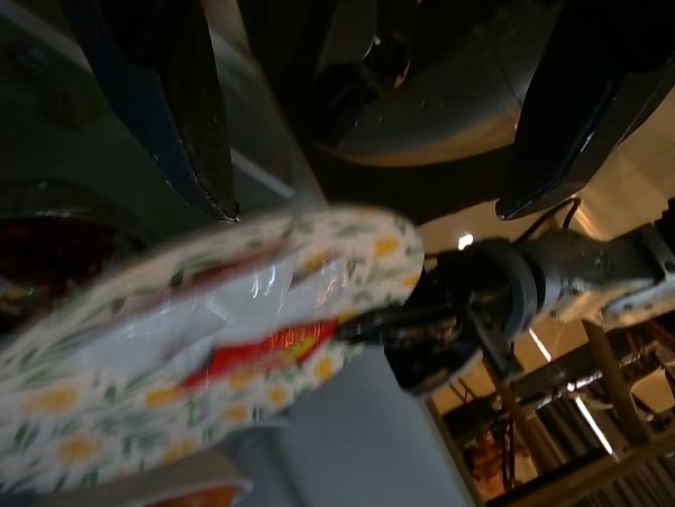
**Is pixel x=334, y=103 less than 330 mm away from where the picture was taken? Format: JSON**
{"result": false}

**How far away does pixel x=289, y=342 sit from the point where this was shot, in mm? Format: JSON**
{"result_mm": 223}

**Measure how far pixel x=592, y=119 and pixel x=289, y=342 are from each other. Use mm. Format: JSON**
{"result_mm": 175}

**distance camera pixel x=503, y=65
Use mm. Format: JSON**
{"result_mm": 335}

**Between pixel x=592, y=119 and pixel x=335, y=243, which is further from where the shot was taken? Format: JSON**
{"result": "pixel x=335, y=243"}

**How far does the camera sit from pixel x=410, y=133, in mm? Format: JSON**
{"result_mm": 422}

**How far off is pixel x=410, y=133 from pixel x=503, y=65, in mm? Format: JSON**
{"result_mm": 107}

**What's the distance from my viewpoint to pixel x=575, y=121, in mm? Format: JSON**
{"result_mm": 81}

